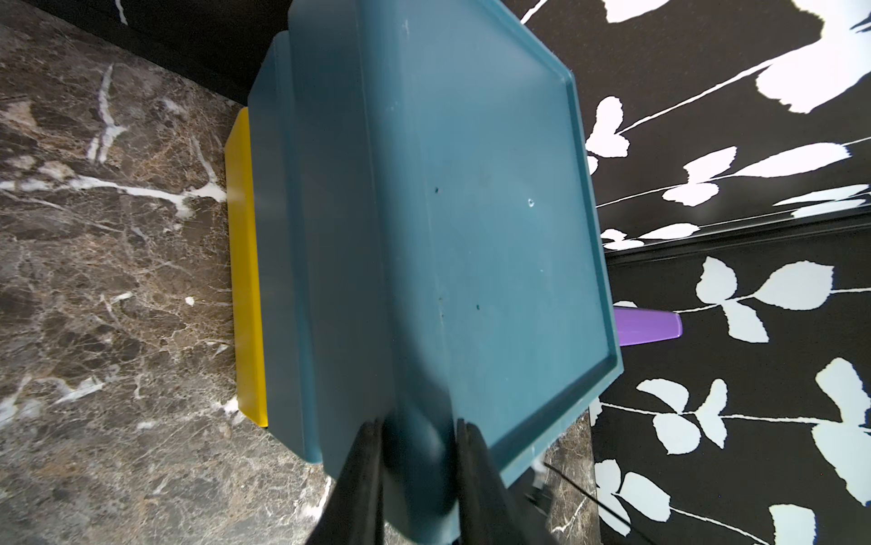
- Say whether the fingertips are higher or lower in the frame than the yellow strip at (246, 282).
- lower
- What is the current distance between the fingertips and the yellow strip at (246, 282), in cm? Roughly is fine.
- roughly 19 cm
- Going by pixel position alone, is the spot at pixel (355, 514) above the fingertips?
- no
